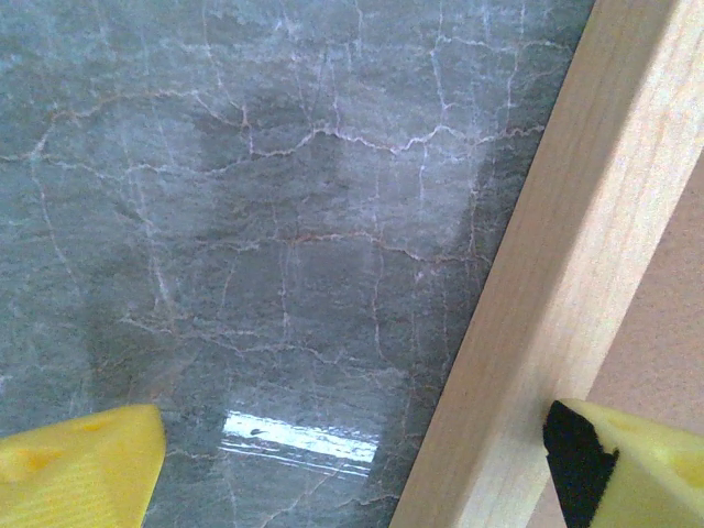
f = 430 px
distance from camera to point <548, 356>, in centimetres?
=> ~8.8 centimetres.
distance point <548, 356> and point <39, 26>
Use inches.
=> ~4.7 inches.
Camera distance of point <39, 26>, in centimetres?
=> ~8.1 centimetres.
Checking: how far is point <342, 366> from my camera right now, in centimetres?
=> ~10.9 centimetres.
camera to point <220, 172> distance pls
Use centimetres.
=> ~9.3 centimetres.
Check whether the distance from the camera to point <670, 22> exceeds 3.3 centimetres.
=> Yep.
